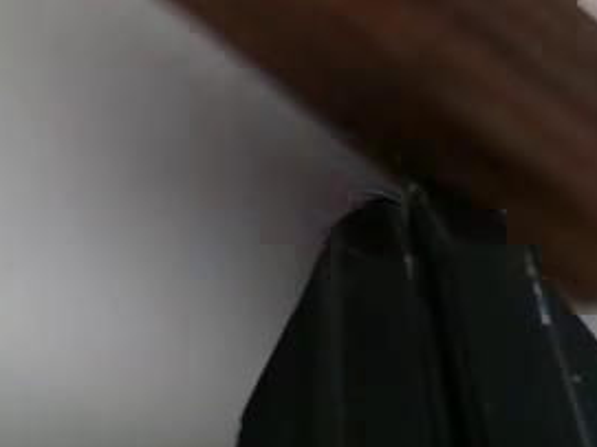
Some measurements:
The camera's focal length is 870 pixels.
(1) From where this photo was taken, how far away is the point at (285, 399)?
Solution: 0.066 meters
(2) What distance is the point at (164, 111) from the camera at?
Solution: 0.108 meters
(3) More than 0.2 meters between the camera and the point at (56, 415)?
Solution: no
(4) What's the depth of the point at (120, 93) in this frame?
Solution: 0.108 meters
(5) What's the depth of the point at (322, 153) in this frame?
Solution: 0.112 meters
(6) Tell me the distance from the viewpoint to the point at (93, 124).
Solution: 0.105 meters
(7) Give me the depth of the point at (474, 53).
Solution: 0.093 meters
